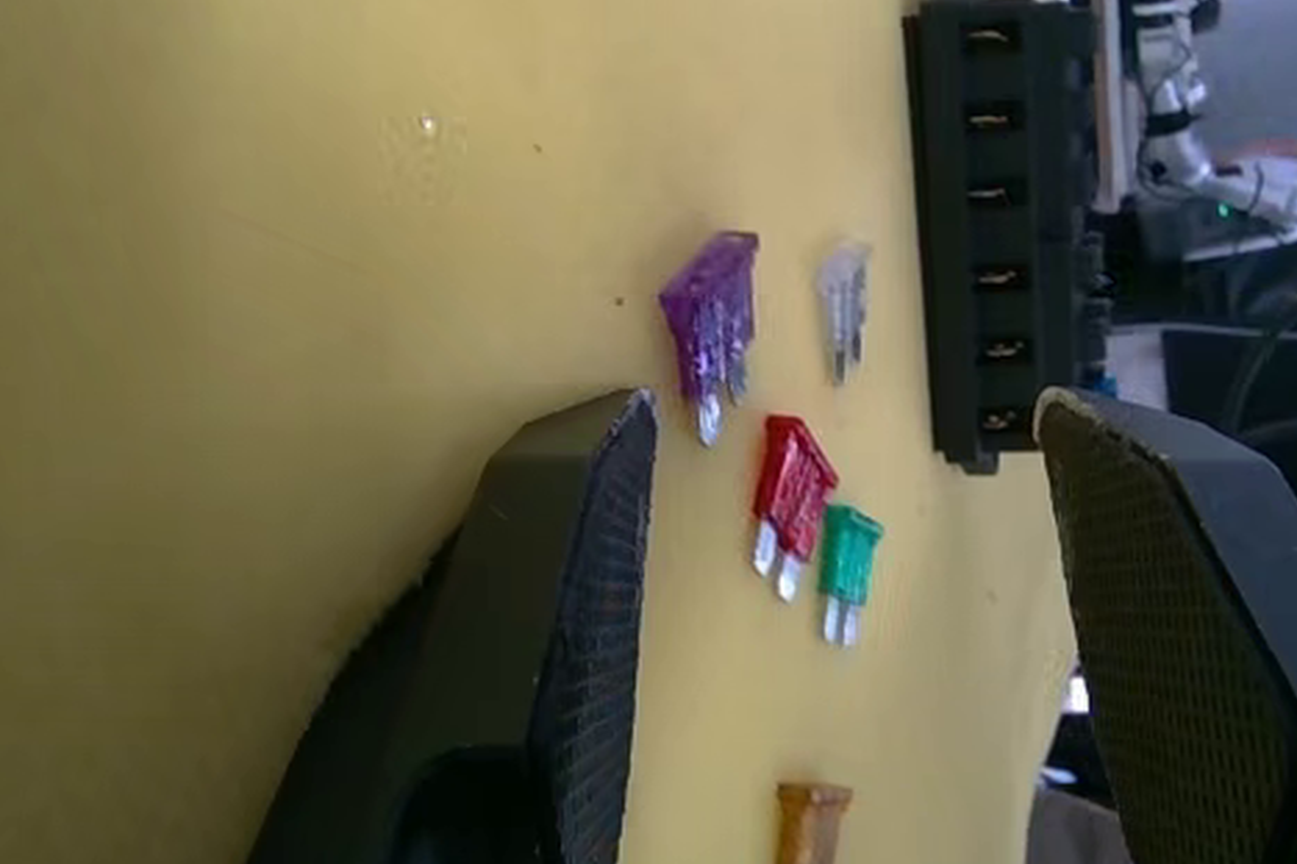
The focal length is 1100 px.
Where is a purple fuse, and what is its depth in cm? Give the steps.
Position in the image: (712, 312)
Opposite edges: (702, 440), (709, 240)
Span in pixels = sqrt((709 - 702)^2 + (440 - 240)^2) = 200 px
True span ≈ 2.3 cm
Distance = focal length * true span / span in pixels = 1100 * 2.3 / 200 = 12.7 cm
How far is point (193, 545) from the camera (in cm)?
6.5
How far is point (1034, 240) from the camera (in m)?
0.226
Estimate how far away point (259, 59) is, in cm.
7.1
